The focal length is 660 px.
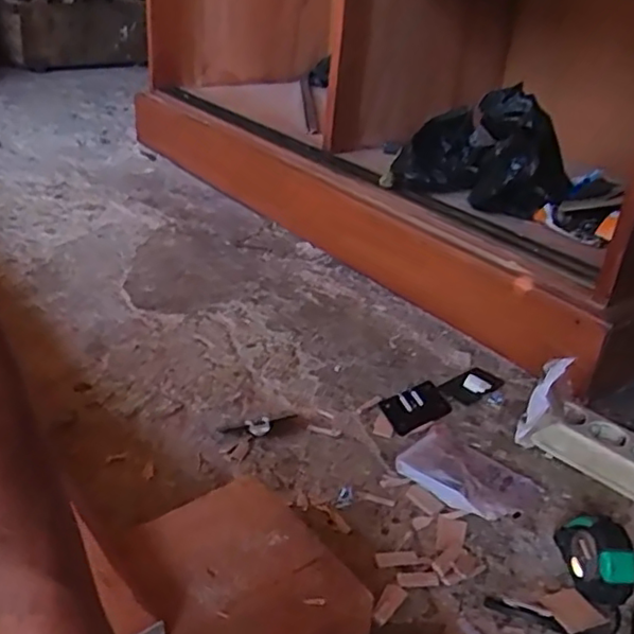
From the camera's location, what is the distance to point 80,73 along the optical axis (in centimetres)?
214.2

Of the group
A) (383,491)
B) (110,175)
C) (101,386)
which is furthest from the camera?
(110,175)

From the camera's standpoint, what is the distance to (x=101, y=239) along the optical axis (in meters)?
1.101

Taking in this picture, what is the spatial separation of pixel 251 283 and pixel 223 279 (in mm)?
51

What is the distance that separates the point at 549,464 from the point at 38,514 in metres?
0.572

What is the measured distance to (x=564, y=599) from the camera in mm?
562

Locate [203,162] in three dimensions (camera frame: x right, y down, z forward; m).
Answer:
(-0.236, -0.320, 1.373)

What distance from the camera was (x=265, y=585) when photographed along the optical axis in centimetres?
47.0

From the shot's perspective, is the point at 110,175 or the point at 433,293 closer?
the point at 433,293

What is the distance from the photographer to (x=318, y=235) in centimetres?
115.8

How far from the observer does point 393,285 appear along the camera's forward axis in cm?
105.2

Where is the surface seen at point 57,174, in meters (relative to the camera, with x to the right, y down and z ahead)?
(-0.528, -0.290, 1.349)

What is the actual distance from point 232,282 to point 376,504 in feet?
1.536

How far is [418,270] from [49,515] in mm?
788

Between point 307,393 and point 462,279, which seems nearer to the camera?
point 307,393

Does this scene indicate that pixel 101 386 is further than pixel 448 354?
No

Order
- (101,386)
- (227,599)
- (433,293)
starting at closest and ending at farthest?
1. (227,599)
2. (101,386)
3. (433,293)

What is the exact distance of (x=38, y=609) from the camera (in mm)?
237

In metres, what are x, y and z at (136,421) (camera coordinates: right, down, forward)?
(-0.195, 0.113, 0.715)

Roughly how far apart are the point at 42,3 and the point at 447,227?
1.830m

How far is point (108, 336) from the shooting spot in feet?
2.791

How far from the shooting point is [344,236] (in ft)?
3.615

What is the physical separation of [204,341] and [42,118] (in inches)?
46.17
